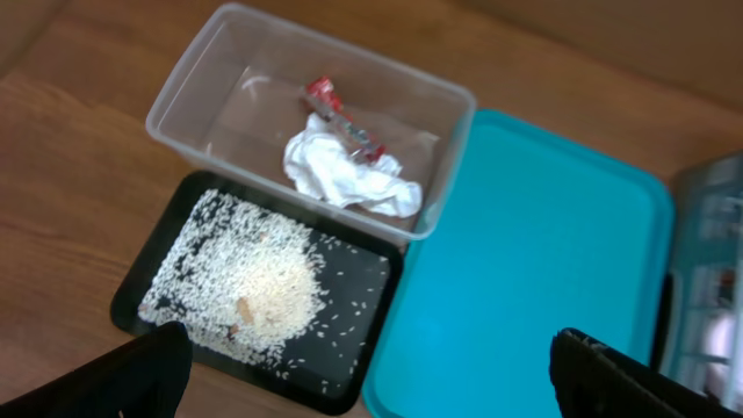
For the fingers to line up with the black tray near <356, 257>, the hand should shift 2.0 centimeters to the left.
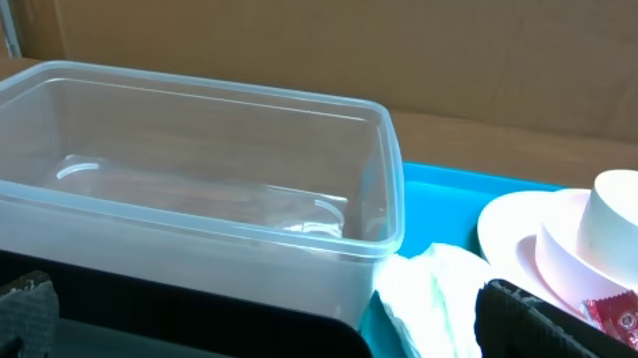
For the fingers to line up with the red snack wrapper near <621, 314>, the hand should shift 19.9 centimeters to the right.
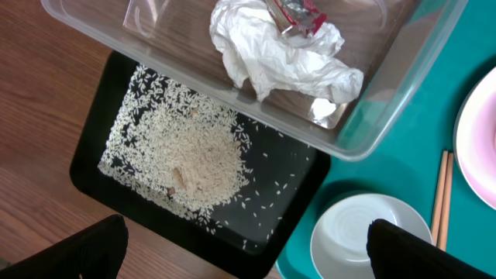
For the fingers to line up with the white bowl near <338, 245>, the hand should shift 10.7 centimeters to the right.
